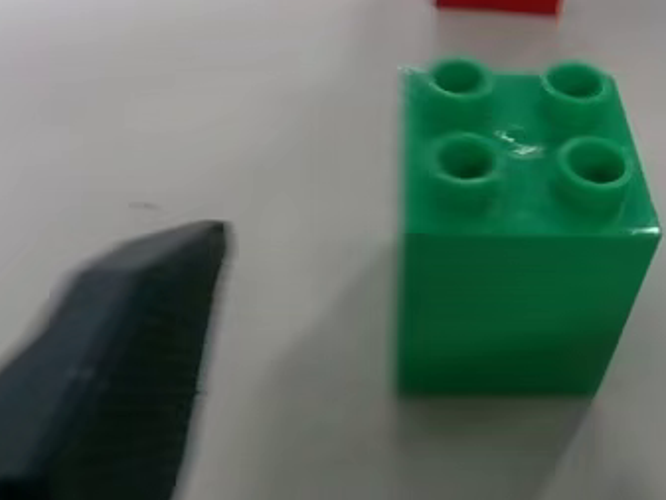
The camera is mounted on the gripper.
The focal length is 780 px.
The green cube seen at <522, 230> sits 96 millimeters from the camera.
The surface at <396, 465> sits 114 millimeters from the camera.
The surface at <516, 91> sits 112 millimeters from the camera.
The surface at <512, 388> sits 118 millimeters from the camera.
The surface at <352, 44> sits 188 millimeters from the camera.
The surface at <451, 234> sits 97 millimeters from the camera.
